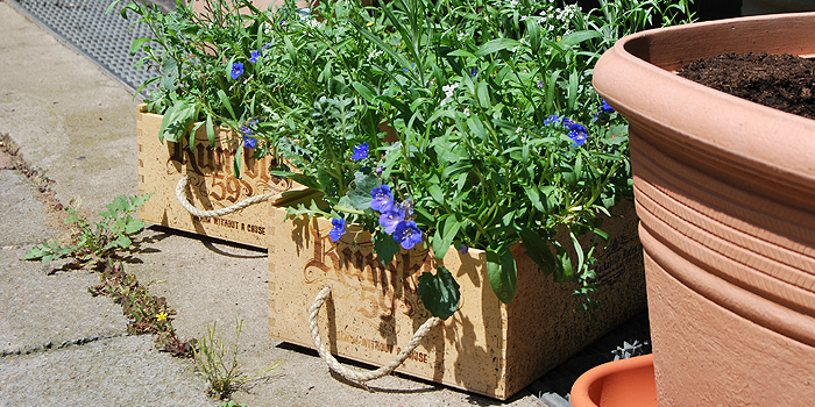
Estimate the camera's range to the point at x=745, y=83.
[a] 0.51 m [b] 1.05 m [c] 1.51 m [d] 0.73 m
b
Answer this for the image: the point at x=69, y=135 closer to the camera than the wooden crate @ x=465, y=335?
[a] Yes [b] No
b
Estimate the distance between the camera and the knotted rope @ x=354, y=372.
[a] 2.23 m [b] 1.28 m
b
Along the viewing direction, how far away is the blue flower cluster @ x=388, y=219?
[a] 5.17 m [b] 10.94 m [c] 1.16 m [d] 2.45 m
c
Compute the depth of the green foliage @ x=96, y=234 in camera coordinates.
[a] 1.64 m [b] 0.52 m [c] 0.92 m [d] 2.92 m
a
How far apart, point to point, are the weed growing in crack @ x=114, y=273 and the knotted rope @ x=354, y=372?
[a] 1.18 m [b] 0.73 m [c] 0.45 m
c
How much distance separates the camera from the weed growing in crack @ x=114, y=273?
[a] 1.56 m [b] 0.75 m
a
